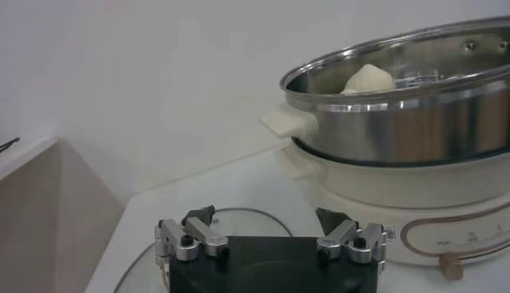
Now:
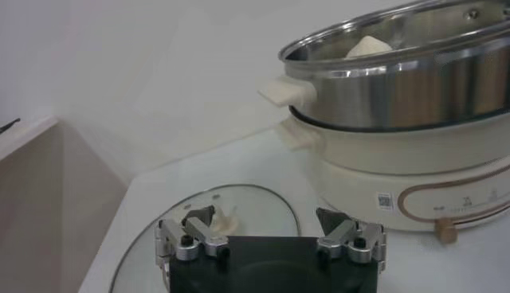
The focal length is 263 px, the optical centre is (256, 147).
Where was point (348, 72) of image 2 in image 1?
[349, 106]
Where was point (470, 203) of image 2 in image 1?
[475, 238]
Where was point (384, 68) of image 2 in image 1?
[385, 105]
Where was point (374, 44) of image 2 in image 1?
[375, 74]
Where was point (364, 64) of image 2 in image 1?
[365, 100]
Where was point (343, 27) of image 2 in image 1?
[344, 54]
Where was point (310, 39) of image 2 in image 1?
[311, 65]
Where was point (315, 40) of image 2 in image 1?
[315, 66]
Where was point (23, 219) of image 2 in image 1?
[17, 238]
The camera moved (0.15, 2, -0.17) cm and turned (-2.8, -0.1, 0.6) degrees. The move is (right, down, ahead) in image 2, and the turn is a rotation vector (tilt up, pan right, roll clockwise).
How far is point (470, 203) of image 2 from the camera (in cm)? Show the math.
Same point in image 1: (475, 238)
Lens distortion: small
With the camera's turn undone = (475, 238) rotated by (2.8, 0.1, -0.6) degrees = (473, 222)
Shift in y = 222 - 203 = 19 px
Pixels from centre = 222 - 147 = 75 px
Depth = (focal length * move down - pixels from centre * move ahead) / shift = (263 * 2 - 75 * (-0.17)) / 19 = (526 - (-12.75)) / 19 = 538.75 / 19 = 28.4 cm
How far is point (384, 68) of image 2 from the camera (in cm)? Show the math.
Same point in image 1: (385, 105)
Lens distortion: small
With the camera's turn undone = (385, 105) rotated by (2.8, 0.1, -0.6) degrees = (386, 90)
Shift in y = 90 - 68 = 22 px
Pixels from centre = 90 - 147 = -57 px
Depth = (focal length * move down - pixels from centre * move ahead) / shift = (263 * 2 - (-57) * (-0.17)) / 22 = (526 - 9.69) / 22 = 516.31 / 22 = 23.5 cm
